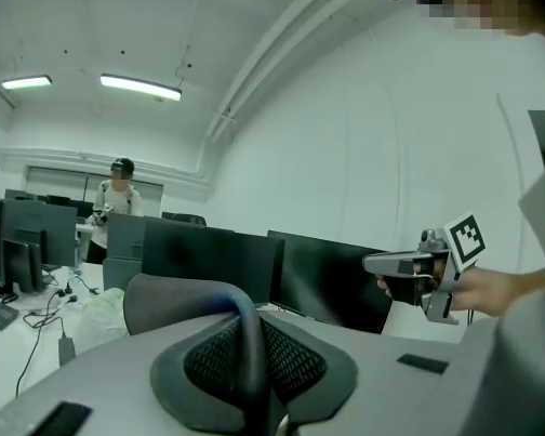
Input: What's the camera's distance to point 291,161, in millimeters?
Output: Roughly 1336 millimeters.
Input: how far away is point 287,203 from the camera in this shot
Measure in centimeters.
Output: Roughly 129.2 centimeters.
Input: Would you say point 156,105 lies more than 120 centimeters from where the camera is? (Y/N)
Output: Y.
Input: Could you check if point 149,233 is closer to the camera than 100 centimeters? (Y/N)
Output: Y.
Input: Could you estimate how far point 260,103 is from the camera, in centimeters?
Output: Roughly 215.9 centimeters.
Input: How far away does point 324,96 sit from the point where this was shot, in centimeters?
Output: Roughly 110.0 centimeters.
